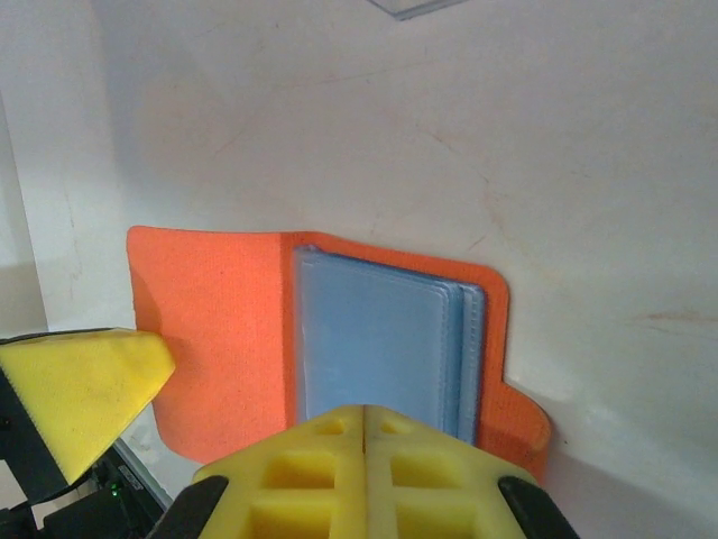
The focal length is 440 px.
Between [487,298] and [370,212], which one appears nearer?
[487,298]

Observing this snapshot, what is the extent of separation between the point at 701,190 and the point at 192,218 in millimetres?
199

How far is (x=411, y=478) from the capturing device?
7.4cm

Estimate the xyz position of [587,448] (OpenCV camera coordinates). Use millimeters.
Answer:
(53, 41, 101)

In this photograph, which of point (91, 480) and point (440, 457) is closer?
point (440, 457)

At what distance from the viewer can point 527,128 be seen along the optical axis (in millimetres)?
97

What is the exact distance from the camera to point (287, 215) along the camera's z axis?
0.535ft

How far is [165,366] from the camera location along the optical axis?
0.541 feet

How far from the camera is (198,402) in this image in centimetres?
17.2

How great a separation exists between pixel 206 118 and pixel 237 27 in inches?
1.65

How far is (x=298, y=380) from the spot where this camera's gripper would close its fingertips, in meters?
0.07

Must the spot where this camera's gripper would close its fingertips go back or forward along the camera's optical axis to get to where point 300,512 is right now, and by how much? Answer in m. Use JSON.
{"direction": "back", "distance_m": 0.034}

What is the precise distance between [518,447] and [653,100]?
83 mm

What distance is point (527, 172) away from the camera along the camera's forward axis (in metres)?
0.10

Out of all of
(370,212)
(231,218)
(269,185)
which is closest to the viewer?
(370,212)

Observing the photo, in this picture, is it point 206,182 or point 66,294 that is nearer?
point 206,182

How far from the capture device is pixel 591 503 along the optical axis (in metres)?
0.10

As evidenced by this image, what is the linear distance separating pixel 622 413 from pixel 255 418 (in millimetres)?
123

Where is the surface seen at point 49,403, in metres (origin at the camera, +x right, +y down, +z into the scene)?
(-0.112, 0.049, 0.160)

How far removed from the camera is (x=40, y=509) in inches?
14.09

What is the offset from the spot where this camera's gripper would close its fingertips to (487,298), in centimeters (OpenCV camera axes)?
(3.1, -2.6, 1.6)

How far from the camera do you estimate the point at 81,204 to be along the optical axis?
348 millimetres

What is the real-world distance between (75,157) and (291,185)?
270 millimetres

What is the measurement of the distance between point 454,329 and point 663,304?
45mm

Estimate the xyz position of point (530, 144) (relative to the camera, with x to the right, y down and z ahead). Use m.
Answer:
(0.038, -0.028, 0.097)

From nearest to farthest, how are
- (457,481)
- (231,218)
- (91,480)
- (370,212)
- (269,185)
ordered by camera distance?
(457,481)
(370,212)
(269,185)
(231,218)
(91,480)

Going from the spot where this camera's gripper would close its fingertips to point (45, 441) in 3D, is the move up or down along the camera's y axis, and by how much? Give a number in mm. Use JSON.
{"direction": "down", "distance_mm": 30}
